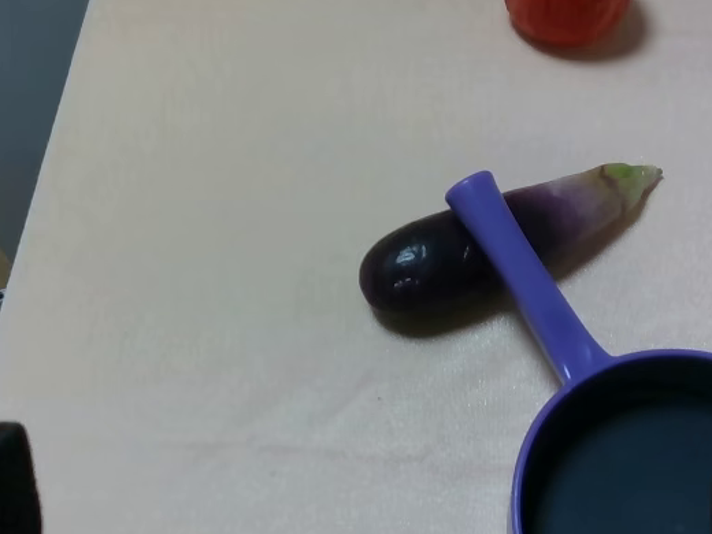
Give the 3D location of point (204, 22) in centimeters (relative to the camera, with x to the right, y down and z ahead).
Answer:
(-9.4, -15.2, 51.8)

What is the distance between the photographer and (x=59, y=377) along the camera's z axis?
1.289ft

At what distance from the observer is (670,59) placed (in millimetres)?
492

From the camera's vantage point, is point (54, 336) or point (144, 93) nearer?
point (54, 336)

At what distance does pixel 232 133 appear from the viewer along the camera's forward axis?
47.0cm

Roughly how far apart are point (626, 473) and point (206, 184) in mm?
254

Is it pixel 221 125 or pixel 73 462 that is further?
pixel 221 125

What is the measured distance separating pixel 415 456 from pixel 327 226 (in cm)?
13.0

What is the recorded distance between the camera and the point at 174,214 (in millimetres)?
441

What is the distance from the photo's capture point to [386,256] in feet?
1.259

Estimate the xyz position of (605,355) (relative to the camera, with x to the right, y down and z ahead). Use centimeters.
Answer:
(10.4, 3.7, 35.1)

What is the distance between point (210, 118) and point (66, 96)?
8.8 centimetres

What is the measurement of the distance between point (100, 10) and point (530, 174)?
0.949 ft

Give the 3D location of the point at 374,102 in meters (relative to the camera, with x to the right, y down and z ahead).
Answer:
(0.011, -0.095, 0.480)

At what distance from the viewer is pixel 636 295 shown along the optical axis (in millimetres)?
410

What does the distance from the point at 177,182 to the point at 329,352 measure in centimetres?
13.3

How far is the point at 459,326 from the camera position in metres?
0.403

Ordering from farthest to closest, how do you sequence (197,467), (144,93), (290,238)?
(144,93) > (290,238) > (197,467)

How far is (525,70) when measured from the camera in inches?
19.29

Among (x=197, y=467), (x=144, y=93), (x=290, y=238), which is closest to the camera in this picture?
(x=197, y=467)

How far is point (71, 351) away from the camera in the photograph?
40.0 cm

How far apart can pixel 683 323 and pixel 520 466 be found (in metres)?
0.130
